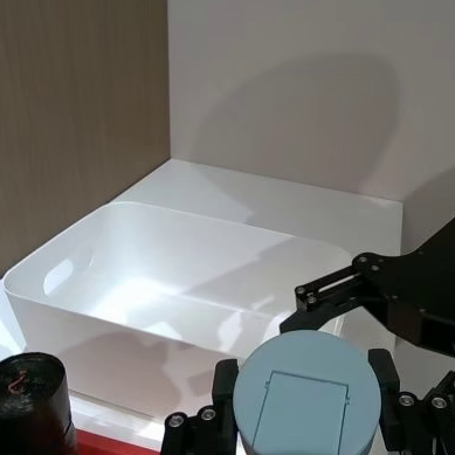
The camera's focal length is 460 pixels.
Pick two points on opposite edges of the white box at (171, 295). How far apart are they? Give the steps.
Actual size: about 21.9 cm
Edges: (144, 412), (190, 214)
Size in pixels = sqrt((190 - 144)^2 + (412 - 214)^2) = 203 px
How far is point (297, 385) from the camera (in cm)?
16.0
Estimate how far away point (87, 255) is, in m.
0.514
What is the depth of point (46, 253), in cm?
44.6
